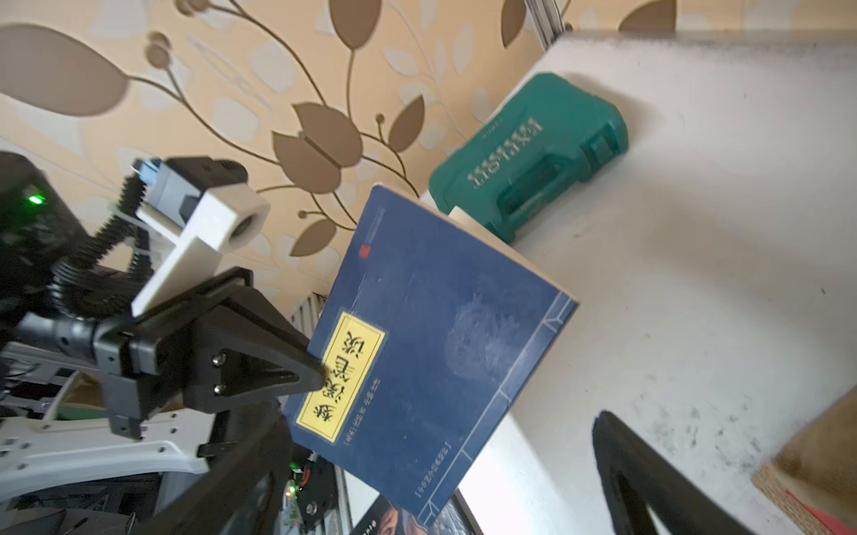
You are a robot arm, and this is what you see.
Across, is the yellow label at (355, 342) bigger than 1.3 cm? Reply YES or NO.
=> YES
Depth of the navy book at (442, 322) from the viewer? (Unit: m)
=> 0.175 m
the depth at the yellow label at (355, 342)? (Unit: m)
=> 0.189 m
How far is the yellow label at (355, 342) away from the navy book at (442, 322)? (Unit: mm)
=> 58 mm
